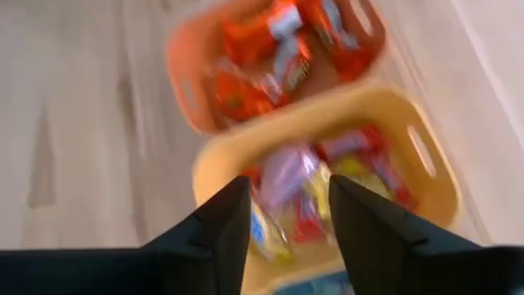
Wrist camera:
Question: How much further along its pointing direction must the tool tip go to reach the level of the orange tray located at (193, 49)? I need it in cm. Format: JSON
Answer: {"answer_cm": 17.2}

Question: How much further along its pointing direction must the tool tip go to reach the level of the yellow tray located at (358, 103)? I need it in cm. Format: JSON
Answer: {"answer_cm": 11.1}

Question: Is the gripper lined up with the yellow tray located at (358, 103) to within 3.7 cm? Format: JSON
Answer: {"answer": false}

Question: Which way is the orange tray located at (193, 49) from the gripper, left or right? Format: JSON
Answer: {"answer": "left"}

